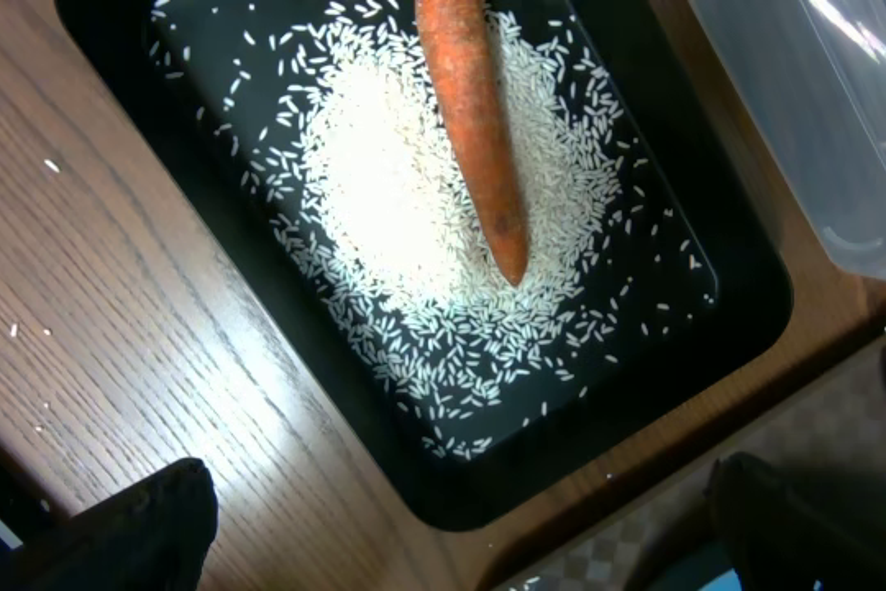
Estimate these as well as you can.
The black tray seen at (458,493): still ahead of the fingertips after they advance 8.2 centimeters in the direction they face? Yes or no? yes
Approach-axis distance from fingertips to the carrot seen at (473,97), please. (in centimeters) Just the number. 15.6
